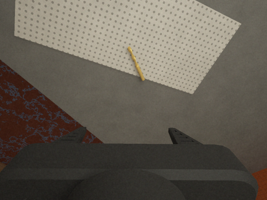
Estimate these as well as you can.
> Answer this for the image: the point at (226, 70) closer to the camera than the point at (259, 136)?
Yes
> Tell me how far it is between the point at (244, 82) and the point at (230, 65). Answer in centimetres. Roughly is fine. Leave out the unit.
8
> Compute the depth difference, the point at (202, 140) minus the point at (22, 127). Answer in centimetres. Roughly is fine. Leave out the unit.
-101
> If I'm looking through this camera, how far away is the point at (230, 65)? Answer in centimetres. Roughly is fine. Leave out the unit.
47
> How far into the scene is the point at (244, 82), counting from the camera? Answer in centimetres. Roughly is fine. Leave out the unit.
50
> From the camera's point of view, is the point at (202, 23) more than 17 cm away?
Yes
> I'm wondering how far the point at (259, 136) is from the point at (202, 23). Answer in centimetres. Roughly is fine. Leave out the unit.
51
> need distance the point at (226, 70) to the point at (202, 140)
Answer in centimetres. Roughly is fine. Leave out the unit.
28
